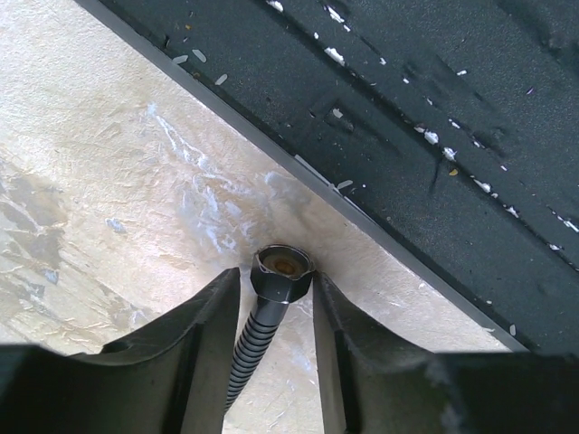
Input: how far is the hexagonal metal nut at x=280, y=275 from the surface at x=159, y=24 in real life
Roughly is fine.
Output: Approximately 4 in
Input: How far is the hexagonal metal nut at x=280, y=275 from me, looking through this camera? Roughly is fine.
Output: Approximately 5 in
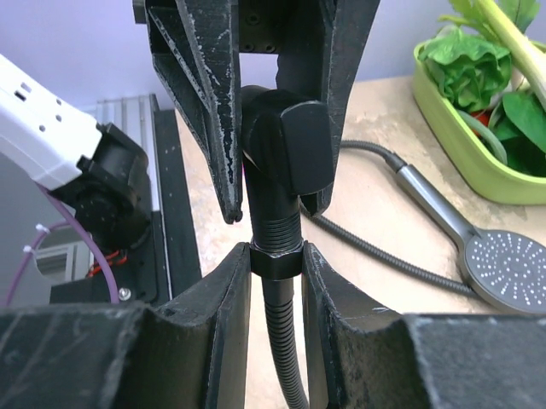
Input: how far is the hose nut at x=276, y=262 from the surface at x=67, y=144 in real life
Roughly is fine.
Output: Approximately 10 in
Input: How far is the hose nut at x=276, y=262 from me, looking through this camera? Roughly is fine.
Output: Approximately 5 in
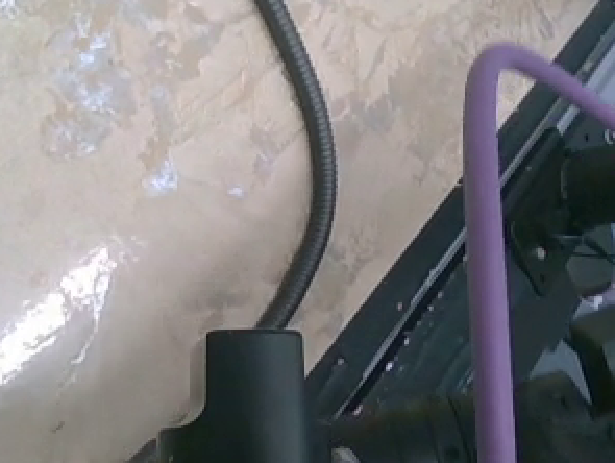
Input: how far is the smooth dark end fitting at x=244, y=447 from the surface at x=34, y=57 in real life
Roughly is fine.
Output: Approximately 12 in
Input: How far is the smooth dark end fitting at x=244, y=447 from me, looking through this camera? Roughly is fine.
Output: Approximately 4 in
